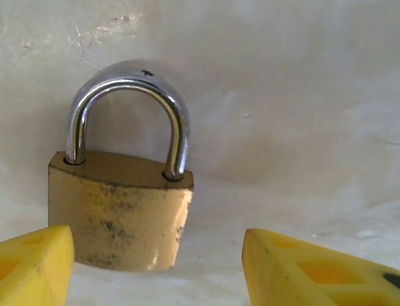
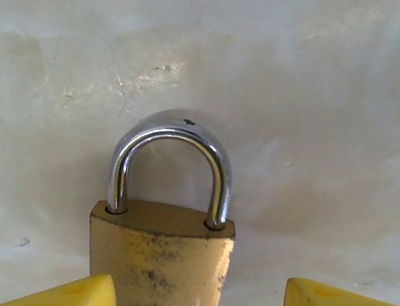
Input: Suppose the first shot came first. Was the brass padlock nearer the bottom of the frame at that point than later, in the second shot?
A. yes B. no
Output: B. no
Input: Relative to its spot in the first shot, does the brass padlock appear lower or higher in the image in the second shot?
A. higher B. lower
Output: B. lower
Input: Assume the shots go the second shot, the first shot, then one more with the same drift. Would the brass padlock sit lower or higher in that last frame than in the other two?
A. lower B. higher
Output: B. higher
